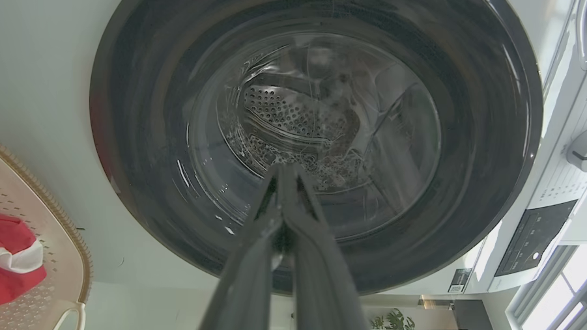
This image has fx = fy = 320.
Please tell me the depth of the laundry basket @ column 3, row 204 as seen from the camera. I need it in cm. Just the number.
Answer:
36.7
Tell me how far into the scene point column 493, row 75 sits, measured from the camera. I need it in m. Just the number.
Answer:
0.299
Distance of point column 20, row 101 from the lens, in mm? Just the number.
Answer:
360
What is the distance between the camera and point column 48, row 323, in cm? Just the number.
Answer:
42.5
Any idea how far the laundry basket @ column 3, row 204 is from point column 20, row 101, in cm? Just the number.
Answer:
13.0
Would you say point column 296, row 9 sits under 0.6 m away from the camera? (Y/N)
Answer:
Y.
